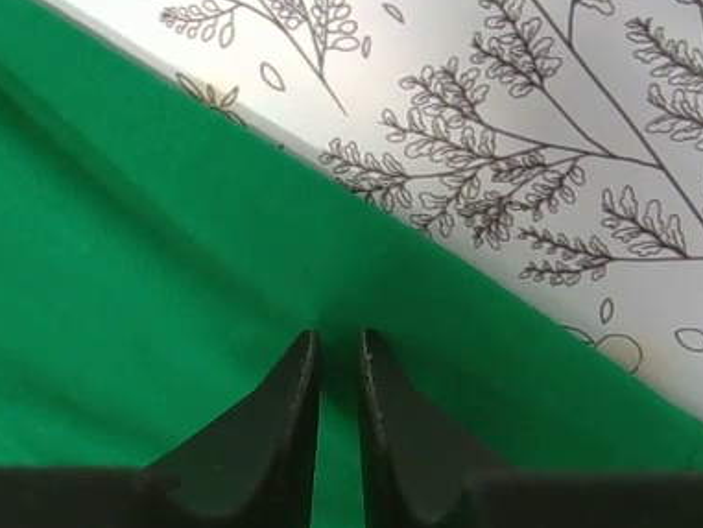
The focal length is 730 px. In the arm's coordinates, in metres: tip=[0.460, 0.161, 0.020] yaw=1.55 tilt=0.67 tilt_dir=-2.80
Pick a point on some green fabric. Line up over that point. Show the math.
Green fabric: at (24, 257)
Going straight down, the gripper lands at: (344, 336)
Offset right in the image ≈ -0.077 m
Offset up in the image ≈ 0.012 m
Image right, in the arm's axes = (cos(yaw), sin(yaw)) = (cos(1.55), sin(1.55)) = (0.021, 1.000)
Image up, in the arm's axes = (-sin(yaw), cos(yaw)) = (-1.000, 0.021)
Move = offset right * image right + offset up * image up = -0.077 * (0.021, 1.000) + 0.012 * (-1.000, 0.021) = (-0.014, -0.077) m
Target = tip + move = (0.460, 0.161) + (-0.014, -0.077) = (0.446, 0.084) m
Length of the move = sqrt((-0.014)^2 + (-0.077)^2) = 0.078 m
Lined up already (within 0.02 m)? 0.078 >= 0.02, so no
